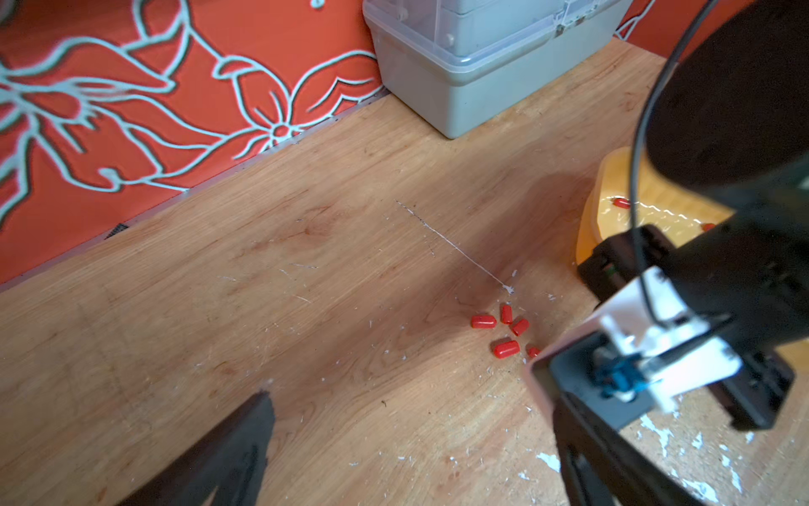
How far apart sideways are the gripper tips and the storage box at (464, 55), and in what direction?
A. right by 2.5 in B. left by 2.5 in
A.
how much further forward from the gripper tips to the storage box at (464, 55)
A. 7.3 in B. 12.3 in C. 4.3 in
B.
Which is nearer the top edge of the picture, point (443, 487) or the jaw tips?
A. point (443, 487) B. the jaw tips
B.
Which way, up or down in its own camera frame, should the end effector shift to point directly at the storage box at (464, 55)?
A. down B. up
B.
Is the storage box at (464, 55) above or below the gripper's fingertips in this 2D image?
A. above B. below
A.
